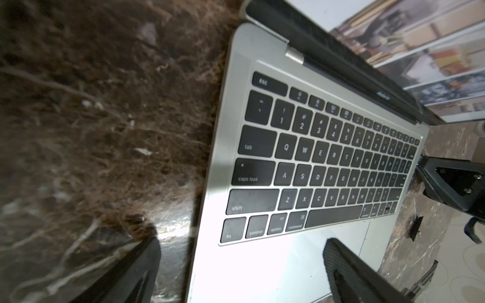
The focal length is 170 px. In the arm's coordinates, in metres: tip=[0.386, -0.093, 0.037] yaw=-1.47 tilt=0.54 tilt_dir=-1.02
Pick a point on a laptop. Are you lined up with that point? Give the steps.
Laptop: at (320, 131)
Going straight down, the gripper lands at: (228, 228)
Error right in the picture ≈ 0.077 m
Error up in the picture ≈ 0.055 m
Picture right, in the arm's axes = (cos(yaw), sin(yaw)) = (cos(-1.47), sin(-1.47)) = (0.101, -0.995)
Picture up, in the arm's axes = (-sin(yaw), cos(yaw)) = (0.995, 0.101)
Move = error right * picture right + error up * picture up = 0.077 * (0.101, -0.995) + 0.055 * (0.995, 0.101) = (0.063, -0.071) m
Target = tip + move = (0.386, -0.093) + (0.063, -0.071) = (0.449, -0.164) m
Length of the move = sqrt(0.063^2 + (-0.071)^2) = 0.095 m
Lined up (within 0.02 m)? 0.095 >= 0.02, so no
